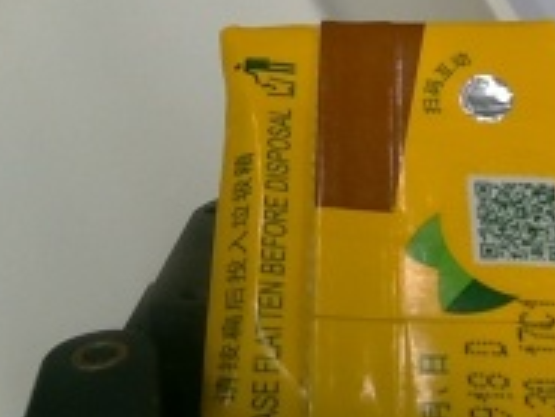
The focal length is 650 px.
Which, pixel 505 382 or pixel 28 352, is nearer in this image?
pixel 505 382

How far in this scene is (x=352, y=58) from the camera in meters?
0.083

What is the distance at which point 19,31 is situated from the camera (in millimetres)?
257

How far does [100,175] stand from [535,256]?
0.613 feet

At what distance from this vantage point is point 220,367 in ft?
0.244

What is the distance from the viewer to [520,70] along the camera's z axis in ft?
0.263

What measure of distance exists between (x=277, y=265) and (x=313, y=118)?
0.063 ft

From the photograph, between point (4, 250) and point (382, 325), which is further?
point (4, 250)

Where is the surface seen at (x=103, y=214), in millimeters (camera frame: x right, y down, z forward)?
(-58, 2, 230)

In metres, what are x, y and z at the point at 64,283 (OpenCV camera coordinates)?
(-0.070, 0.025, 0.224)

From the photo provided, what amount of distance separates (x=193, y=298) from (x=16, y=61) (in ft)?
0.669

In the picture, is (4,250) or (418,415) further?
(4,250)

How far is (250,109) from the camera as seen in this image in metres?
0.084

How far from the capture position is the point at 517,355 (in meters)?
0.068

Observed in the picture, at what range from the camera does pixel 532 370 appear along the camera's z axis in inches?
2.67

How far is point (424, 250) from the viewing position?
0.073 meters

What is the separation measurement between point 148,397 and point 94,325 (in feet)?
0.528

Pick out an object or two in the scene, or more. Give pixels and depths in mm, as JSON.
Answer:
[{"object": "carton", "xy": [406, 301], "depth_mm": 72}]
